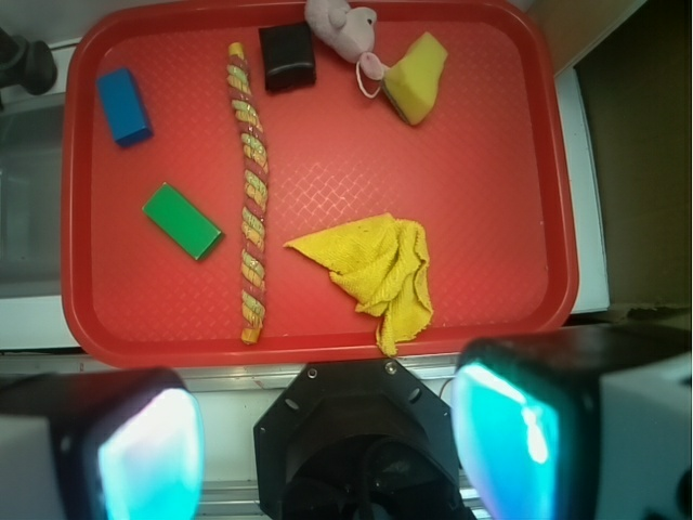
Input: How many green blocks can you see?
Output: One green block
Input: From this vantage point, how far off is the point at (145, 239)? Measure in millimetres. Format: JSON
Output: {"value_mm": 307}
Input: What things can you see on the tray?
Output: Blocks, a twisted stick, a cloth, a sponge and a plush toy
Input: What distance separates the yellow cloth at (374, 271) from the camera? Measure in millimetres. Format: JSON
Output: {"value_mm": 290}
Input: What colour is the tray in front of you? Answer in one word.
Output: Red
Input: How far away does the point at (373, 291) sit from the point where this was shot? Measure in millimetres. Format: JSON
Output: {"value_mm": 291}
